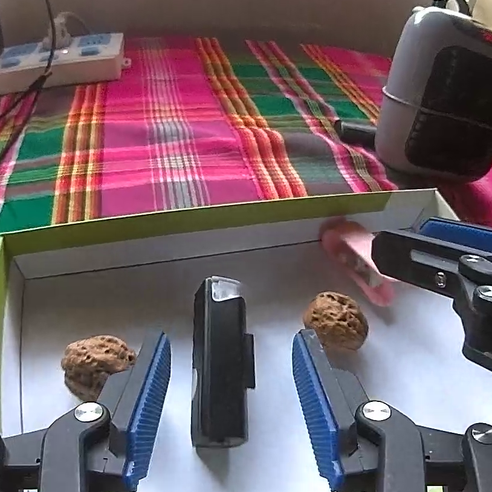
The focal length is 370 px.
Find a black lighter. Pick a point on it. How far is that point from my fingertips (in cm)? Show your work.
Where the fingertips would meet: pixel (229, 342), depth ~ 13.1 cm
Black lighter: pixel (222, 340), depth ~ 13.7 cm
Forward = object depth - fingertip depth = 13.7 - 13.1 = 0.6 cm
Right of the fingertips ~ -0.3 cm
Down from the fingertips ~ 0.1 cm
Total distance = sqrt(forward**2 + right**2 + down**2) = sqrt(0.6**2 + (-0.3)**2 + 0.1**2) = 0.7 cm
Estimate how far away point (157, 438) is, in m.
0.134
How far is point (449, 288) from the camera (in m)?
0.107
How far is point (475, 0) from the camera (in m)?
0.436
